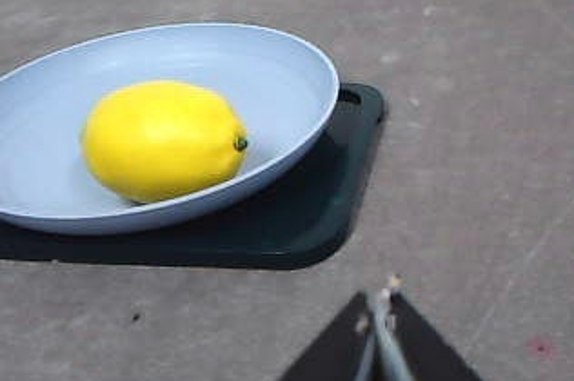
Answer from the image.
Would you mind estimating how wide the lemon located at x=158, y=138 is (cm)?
roughly 6.8 cm

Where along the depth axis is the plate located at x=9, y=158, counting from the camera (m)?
roughly 0.418 m

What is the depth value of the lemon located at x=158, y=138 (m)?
roughly 0.350 m

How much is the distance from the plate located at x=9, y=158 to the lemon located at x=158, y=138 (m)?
roughly 0.116 m

